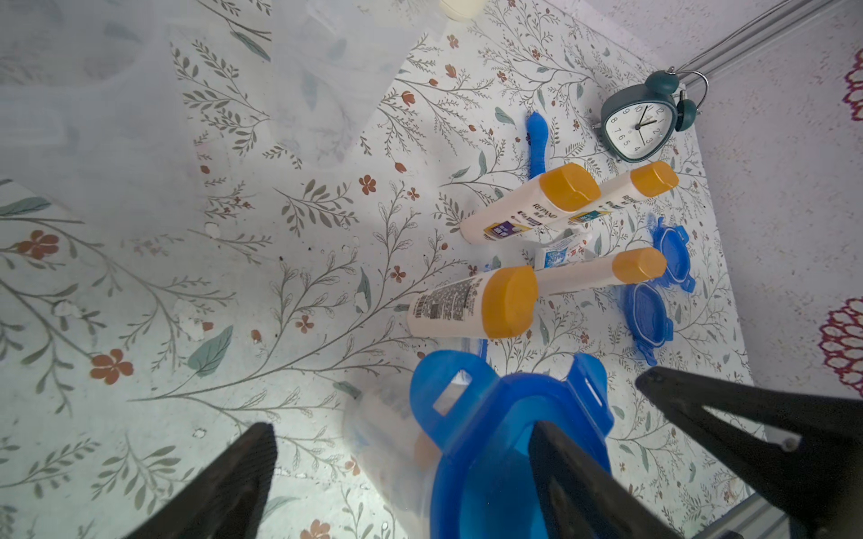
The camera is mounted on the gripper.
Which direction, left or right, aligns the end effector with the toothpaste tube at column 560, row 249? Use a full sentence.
In the photo, the toothpaste tube at column 560, row 249 is found to the right of the gripper.
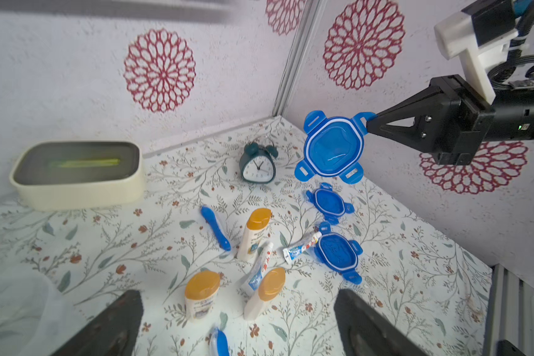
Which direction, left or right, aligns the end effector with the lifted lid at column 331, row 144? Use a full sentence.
In the photo, the lifted lid at column 331, row 144 is found to the right of the gripper.
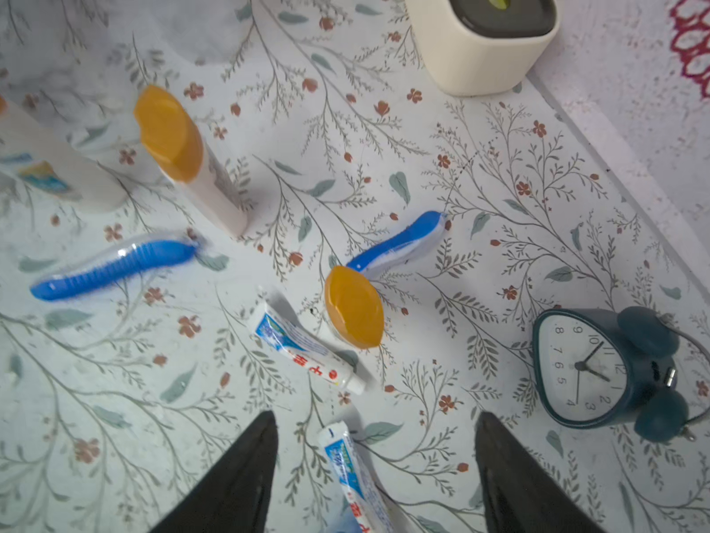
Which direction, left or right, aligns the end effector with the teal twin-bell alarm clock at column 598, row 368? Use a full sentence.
In the photo, the teal twin-bell alarm clock at column 598, row 368 is found to the right of the gripper.
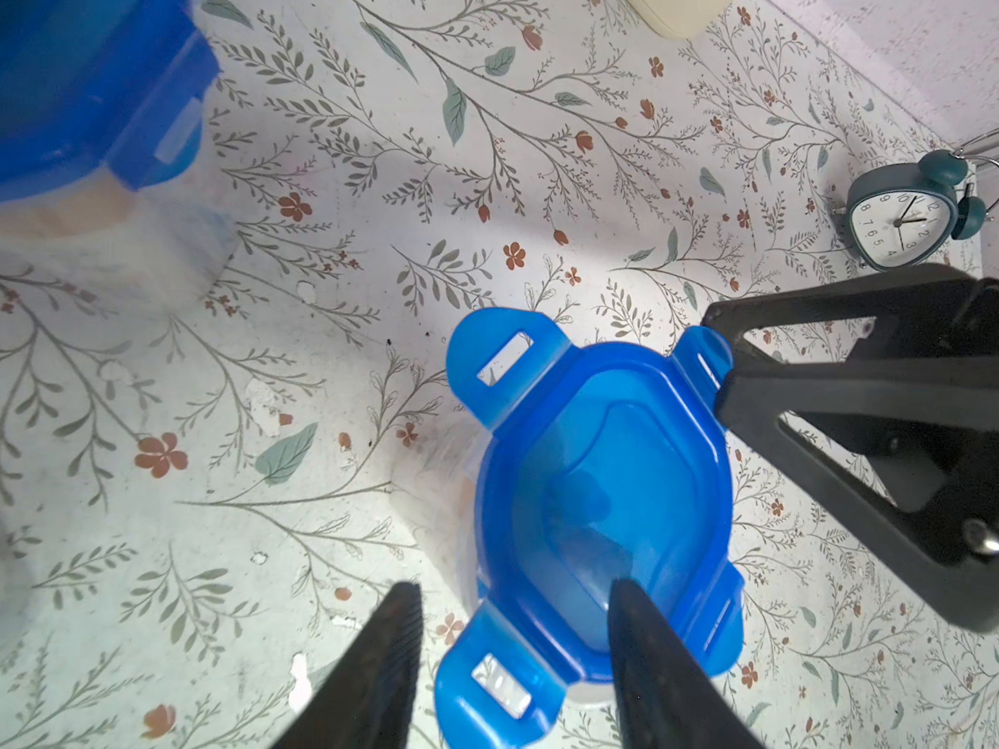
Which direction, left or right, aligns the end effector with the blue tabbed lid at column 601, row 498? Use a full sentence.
In the photo, the blue tabbed lid at column 601, row 498 is found to the right of the gripper.
